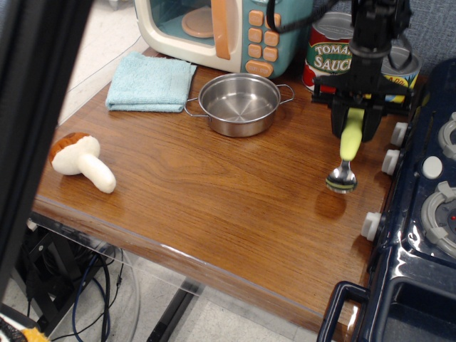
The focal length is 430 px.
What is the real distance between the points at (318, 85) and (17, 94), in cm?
36.2
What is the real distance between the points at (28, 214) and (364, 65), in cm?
34.7
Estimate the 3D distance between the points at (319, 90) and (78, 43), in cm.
34.5
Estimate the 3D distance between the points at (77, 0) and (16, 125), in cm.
5.1
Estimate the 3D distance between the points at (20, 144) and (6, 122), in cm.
1.0
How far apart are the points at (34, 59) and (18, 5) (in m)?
0.02
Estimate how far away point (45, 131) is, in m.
0.17
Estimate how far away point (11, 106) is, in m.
0.16
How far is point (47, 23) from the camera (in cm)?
15.2
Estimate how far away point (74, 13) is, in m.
0.16
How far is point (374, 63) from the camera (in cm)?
41.9
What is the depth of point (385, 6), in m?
0.40
